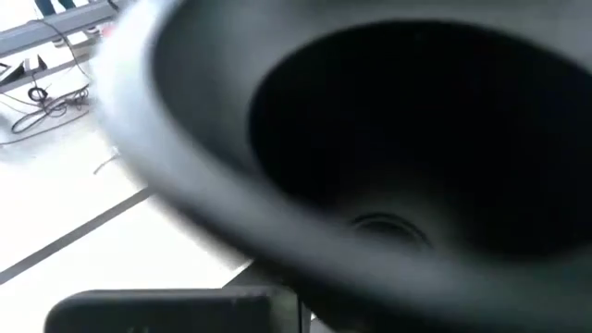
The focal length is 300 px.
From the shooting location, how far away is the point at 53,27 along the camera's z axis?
1.771 meters

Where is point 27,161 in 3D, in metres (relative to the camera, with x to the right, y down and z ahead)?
(-1.661, -0.050, 1.811)

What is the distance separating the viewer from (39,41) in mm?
1784

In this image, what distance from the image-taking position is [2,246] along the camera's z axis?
1.416 metres

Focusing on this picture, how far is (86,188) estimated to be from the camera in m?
1.623

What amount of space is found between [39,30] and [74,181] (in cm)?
92.7

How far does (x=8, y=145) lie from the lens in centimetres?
192.9

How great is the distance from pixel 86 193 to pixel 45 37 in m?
1.019

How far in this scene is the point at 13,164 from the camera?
180.8 cm

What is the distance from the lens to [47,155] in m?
1.828

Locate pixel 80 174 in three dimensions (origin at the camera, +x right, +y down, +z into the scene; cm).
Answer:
(-124.7, 2.7, 169.7)

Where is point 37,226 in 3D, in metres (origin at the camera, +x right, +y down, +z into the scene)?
(-1.309, 0.284, 1.484)

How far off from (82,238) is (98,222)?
9.5cm

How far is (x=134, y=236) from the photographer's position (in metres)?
1.395

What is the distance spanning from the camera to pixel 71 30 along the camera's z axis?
71.99 inches
